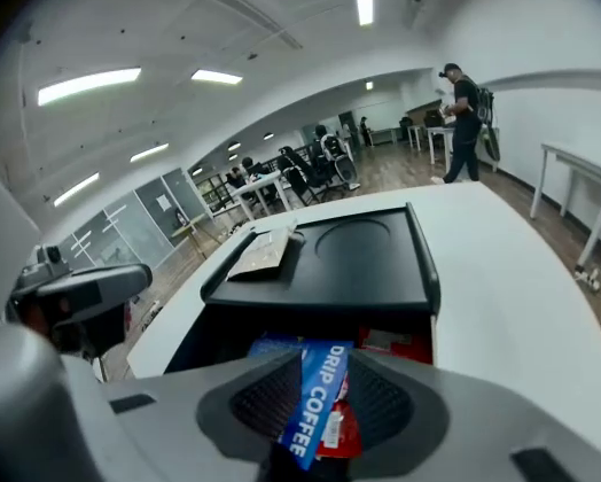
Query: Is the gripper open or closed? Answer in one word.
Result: Closed
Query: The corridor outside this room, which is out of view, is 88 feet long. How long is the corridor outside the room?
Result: 88 feet
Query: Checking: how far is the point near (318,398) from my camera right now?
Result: About 9.2 cm
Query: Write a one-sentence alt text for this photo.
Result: A wide-angle view from a gripper over a white table with a black tray and colourful packets, in a large room with people in the background.
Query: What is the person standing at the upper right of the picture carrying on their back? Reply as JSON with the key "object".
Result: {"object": "backpack"}
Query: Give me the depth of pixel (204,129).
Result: About 425.9 cm
